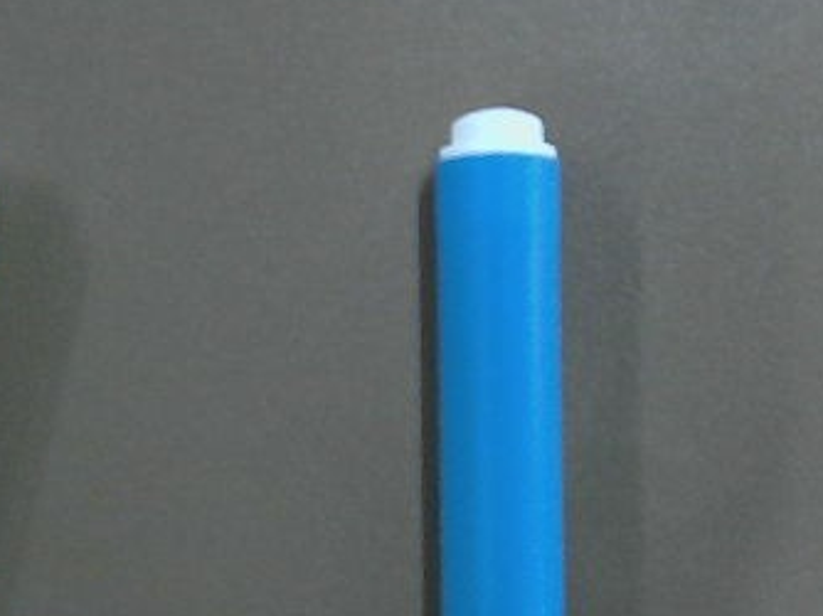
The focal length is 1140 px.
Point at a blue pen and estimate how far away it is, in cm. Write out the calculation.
Location: (498, 291)
Opposite edges: (442, 472), (560, 471)
Span in the image = √((560 - 442)² + (472 - 471)²) = 118 px
True span ≈ 1.5 cm
Distance = focal length × true span / span in the image = 1140 × 1.5 / 118 = 14.5 cm
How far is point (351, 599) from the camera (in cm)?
15.3
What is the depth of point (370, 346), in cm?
15.5
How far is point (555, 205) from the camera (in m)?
0.146
